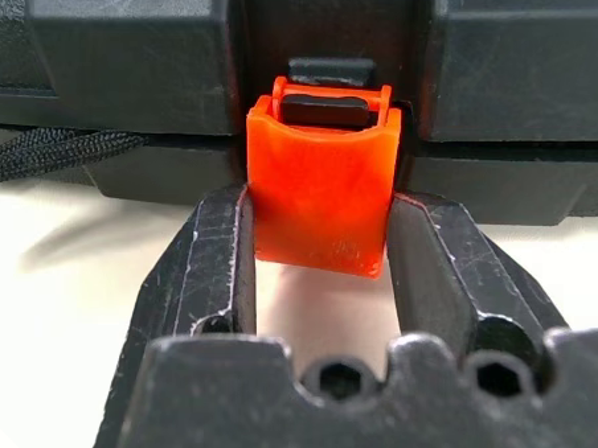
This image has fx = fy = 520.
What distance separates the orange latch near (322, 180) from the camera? The depth is 9.4 cm.
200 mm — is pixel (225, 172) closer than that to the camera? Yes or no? yes
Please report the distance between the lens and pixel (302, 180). The depth is 9.5 cm.
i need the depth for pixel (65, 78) 9.7 cm.
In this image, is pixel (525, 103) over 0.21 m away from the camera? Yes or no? no
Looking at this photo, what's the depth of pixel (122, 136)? Close to 10.6 cm.
